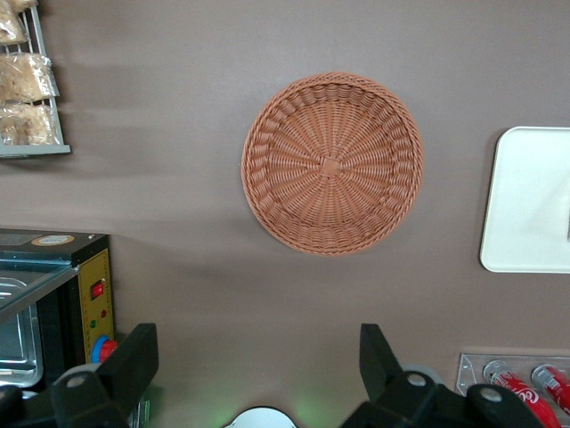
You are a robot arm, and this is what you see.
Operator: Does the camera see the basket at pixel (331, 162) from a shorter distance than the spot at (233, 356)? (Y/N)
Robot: Y
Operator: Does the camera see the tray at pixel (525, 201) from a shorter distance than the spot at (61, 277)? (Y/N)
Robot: N
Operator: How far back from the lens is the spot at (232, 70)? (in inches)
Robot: 22.7 in
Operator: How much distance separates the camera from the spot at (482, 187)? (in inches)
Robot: 24.3 in
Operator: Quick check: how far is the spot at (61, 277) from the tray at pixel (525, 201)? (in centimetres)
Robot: 78.8 cm
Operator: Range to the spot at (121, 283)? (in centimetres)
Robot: 66.2 cm
